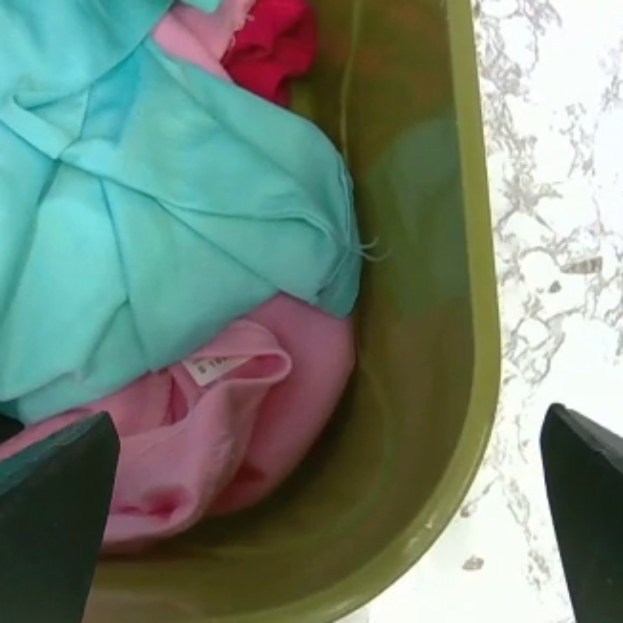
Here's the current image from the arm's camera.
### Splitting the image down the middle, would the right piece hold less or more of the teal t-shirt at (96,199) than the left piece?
Less

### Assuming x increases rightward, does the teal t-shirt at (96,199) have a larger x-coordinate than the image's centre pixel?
No

